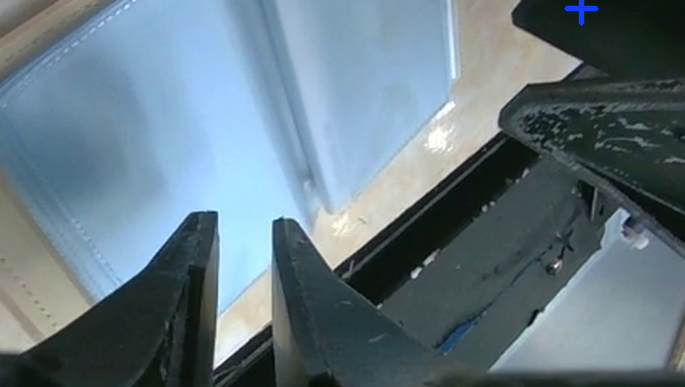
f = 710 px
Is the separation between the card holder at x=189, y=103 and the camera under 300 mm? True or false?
true

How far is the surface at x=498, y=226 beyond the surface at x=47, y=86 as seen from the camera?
198 mm

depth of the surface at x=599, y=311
508 mm

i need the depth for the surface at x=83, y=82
134 mm

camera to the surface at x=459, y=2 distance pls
229 mm

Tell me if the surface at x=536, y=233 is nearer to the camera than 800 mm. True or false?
true

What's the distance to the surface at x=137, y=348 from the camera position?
78 mm

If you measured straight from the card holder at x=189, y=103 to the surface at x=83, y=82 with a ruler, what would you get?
28 mm

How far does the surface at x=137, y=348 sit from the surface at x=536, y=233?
304 mm

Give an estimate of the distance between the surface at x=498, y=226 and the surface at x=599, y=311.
218 mm

